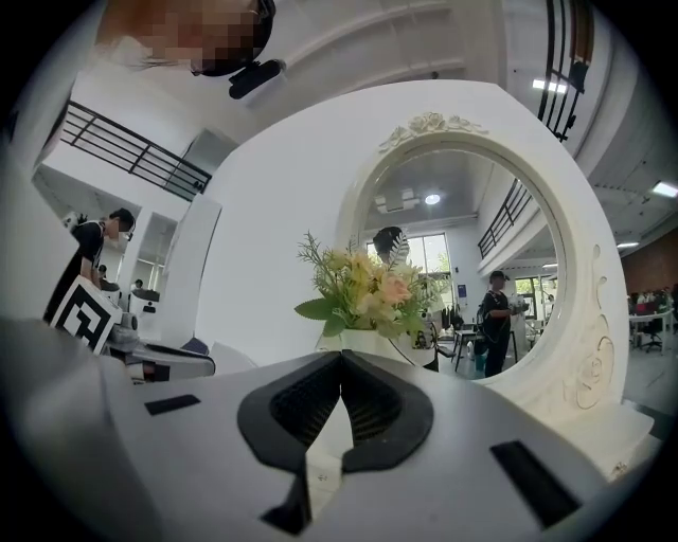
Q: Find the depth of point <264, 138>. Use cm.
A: 122.4cm
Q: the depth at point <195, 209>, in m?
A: 0.967m
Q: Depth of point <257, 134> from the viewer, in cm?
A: 146.8cm
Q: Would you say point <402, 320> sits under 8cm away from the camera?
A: No
